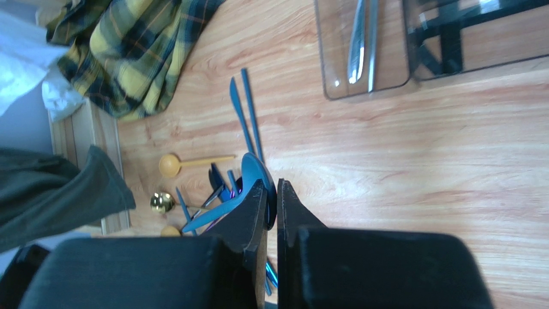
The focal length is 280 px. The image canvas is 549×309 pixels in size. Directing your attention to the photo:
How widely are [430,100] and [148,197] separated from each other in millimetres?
526

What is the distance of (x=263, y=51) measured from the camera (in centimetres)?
38.3

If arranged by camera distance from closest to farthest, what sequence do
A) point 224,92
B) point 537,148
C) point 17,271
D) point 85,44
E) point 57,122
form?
point 537,148 → point 17,271 → point 224,92 → point 85,44 → point 57,122

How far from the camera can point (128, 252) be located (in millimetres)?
33

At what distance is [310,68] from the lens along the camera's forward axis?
0.34m

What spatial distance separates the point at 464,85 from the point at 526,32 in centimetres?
5.7

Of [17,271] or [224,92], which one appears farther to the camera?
[224,92]

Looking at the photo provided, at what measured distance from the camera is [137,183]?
588mm

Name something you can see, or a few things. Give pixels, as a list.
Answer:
- teal spoon [212,216]
- clear tray [364,89]

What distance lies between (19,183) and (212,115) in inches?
14.45

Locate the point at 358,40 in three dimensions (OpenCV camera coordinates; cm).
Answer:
(9.6, -12.3, 30.2)

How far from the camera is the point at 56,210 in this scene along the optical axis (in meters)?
0.44

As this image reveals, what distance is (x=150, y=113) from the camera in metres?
0.51

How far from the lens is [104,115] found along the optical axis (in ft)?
1.97

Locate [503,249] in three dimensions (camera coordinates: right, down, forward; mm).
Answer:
(212, 87, 249)

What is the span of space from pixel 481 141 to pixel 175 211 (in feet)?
1.56

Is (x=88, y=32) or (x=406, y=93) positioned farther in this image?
(x=88, y=32)

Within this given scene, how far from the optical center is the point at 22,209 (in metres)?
0.44
